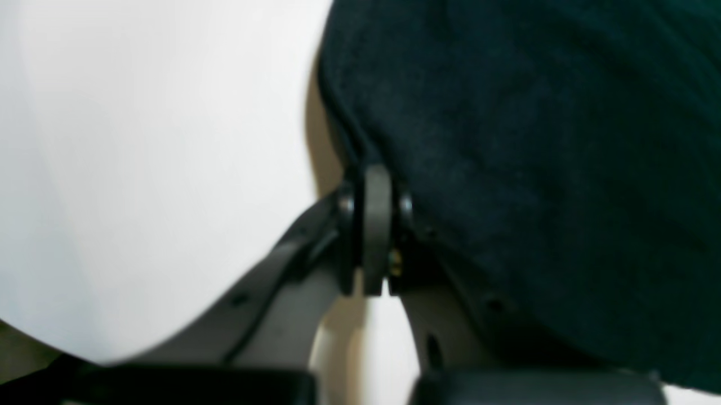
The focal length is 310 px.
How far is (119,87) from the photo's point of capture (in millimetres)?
109

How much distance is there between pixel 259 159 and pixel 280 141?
0.010 m

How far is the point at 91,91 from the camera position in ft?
0.354

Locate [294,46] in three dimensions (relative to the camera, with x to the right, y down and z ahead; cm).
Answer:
(-2.7, -6.0, 11.5)

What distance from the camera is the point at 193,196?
0.112 m

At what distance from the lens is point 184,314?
4.47 inches

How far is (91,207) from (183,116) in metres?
0.047

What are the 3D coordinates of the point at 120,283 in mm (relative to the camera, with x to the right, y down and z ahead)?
(-90, 28, 111)

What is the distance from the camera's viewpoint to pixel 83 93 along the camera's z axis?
0.108 metres

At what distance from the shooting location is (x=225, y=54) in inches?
4.41

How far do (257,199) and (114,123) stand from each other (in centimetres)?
5.8

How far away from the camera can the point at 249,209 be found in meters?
0.115

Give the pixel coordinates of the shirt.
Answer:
(534, 140)

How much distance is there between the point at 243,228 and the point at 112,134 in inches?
2.25

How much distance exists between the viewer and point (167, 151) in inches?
4.38
